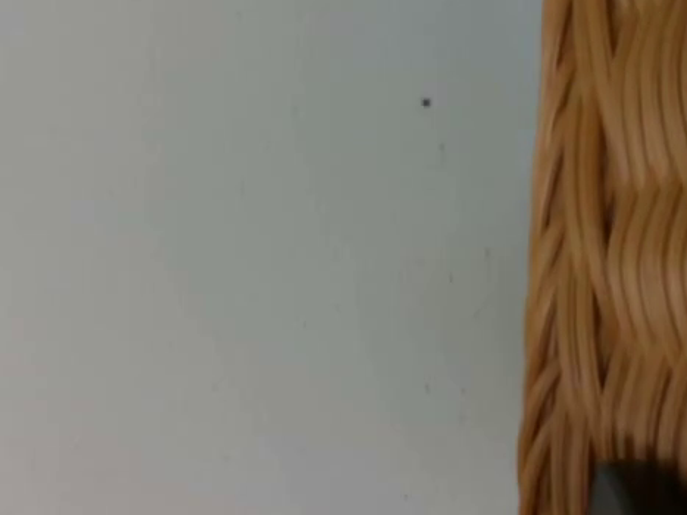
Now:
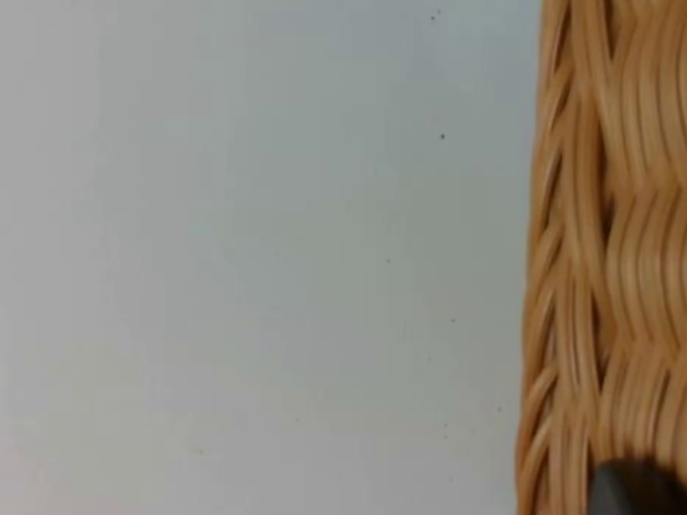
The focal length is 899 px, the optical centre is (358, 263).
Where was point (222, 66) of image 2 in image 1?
out of view
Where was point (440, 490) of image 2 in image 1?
[211, 183]
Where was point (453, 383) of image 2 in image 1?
[217, 62]
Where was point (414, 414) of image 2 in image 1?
[172, 100]
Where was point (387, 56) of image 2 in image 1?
out of view
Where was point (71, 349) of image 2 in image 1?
out of view
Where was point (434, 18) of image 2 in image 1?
out of view
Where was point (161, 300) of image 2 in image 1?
out of view
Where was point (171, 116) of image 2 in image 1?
out of view
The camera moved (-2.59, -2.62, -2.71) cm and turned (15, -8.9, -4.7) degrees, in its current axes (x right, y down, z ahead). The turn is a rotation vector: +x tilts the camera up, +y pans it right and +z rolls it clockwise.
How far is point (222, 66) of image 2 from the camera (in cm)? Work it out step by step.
Match in image 1: out of view, so can't triangulate
Estimated depth ≈ 27.2 cm
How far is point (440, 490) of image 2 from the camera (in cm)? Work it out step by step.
Match in image 1: (211, 183)
Lens distortion: small
With the camera's turn undone = (211, 183) rotated by (-15, 8.9, 4.7) degrees = (349, 414)
Disparity in x = 349 − 440 = -91 px
Pixels from centre = 349 − 358 = -9 px
Depth = (focal length × move right − pixels from centre × move ahead) / disparity = (899 × (-2.59) − (-9) × (-2.71)) / (-91) = (-2328.41 − 24.39) / (-91) = -2352.8 / (-91) = 25.9 cm
